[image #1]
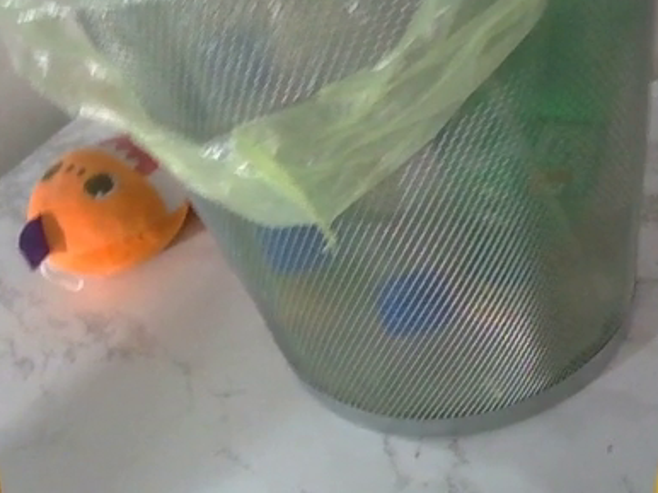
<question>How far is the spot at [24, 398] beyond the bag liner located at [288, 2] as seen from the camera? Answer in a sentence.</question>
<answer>It's 0.287 metres deeper.</answer>
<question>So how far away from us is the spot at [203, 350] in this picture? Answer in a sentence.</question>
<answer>I'd say 0.438 metres.</answer>
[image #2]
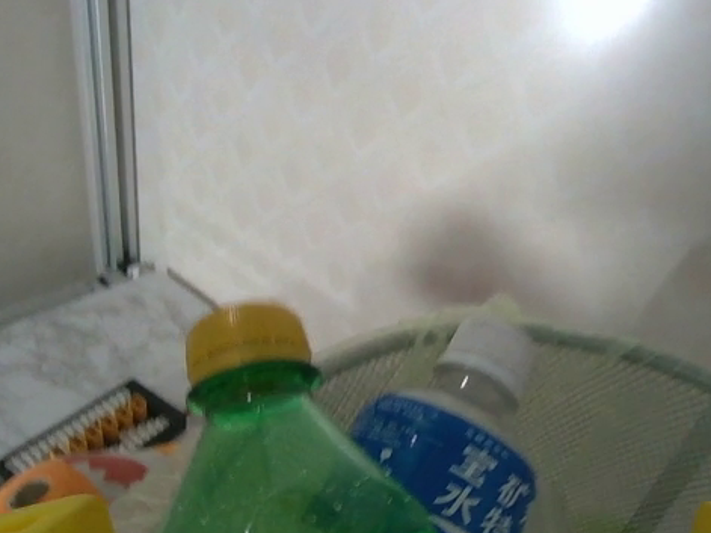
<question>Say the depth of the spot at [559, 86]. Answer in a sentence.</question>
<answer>The camera is 0.349 metres from the spot at [559, 86].</answer>
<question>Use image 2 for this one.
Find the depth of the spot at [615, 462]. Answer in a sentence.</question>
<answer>It's 0.236 metres away.</answer>
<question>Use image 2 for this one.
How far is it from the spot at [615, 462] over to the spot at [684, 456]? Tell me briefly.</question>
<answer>Estimated: 0.027 metres.</answer>
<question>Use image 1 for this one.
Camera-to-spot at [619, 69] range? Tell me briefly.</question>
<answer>Roughly 0.232 metres from the viewpoint.</answer>
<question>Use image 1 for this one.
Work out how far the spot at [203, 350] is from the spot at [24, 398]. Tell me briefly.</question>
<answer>Looks like 0.129 metres.</answer>
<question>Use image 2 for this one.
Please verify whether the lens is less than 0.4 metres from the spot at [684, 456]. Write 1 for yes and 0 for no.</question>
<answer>1</answer>
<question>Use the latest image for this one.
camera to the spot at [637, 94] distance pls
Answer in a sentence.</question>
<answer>I'd estimate 0.322 metres.</answer>
